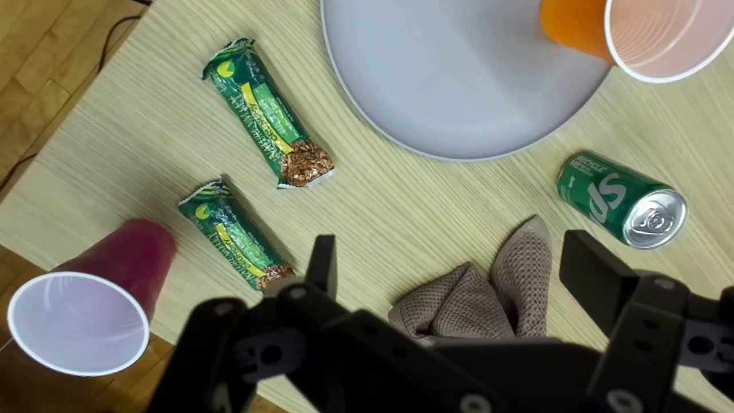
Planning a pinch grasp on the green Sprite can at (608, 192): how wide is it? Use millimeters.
56 mm
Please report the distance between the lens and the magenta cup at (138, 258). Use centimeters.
33.9 cm
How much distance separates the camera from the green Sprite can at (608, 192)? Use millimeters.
348 mm
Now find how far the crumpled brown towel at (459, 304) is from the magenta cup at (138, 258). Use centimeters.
29.8 cm
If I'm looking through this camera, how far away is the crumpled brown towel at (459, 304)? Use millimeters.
427 mm
